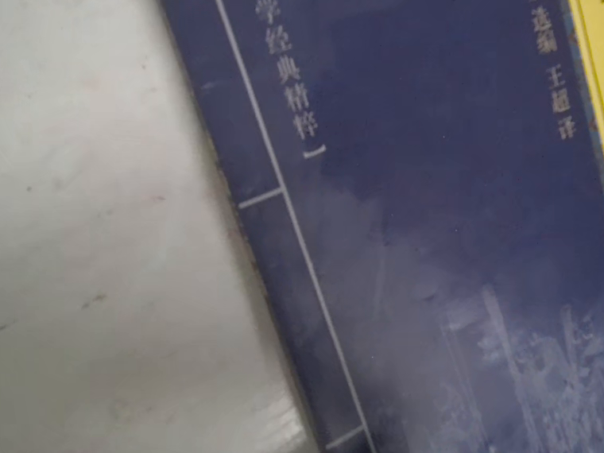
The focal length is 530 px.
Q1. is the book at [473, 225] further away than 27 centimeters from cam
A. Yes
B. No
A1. B

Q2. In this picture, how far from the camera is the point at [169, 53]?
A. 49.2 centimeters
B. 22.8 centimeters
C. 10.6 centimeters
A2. C

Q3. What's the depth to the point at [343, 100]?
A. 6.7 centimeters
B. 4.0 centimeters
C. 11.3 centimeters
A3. C

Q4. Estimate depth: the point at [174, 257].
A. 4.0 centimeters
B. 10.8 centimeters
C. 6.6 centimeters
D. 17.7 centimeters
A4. B

